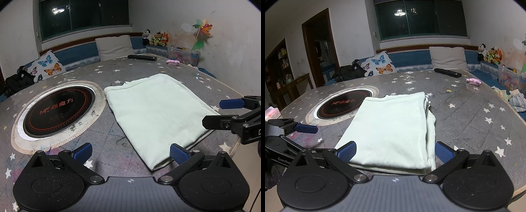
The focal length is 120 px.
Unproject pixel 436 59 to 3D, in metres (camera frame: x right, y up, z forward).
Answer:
(0.638, 0.837, 1.702)

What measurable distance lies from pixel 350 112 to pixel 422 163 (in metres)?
0.288

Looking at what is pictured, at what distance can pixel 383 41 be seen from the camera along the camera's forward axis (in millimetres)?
2431

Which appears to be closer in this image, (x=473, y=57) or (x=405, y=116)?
(x=405, y=116)

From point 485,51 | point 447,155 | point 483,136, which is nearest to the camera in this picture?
point 447,155

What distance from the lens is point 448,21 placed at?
80.33 inches

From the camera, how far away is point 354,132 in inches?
10.05

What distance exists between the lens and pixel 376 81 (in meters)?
0.598

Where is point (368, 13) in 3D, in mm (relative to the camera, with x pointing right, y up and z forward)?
(-520, 1899, 1691)

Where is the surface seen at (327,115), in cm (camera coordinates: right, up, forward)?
(-24.1, -1.0, 38.2)

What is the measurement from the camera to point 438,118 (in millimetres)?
270

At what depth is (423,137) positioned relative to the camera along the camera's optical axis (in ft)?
0.628

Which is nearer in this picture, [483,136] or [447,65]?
[483,136]

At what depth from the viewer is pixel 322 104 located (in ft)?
1.574

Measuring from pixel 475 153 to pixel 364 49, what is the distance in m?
2.367

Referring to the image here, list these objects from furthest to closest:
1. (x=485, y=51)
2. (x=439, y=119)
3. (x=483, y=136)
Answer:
(x=485, y=51) > (x=439, y=119) > (x=483, y=136)

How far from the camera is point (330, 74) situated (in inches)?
130.09

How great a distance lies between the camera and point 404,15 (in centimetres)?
215.2

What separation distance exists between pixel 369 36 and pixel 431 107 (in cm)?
217.7

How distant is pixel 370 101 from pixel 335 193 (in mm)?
307

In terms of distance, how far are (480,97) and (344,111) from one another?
45.3 cm

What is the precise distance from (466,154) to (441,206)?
0.056 meters

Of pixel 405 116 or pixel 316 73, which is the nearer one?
pixel 405 116
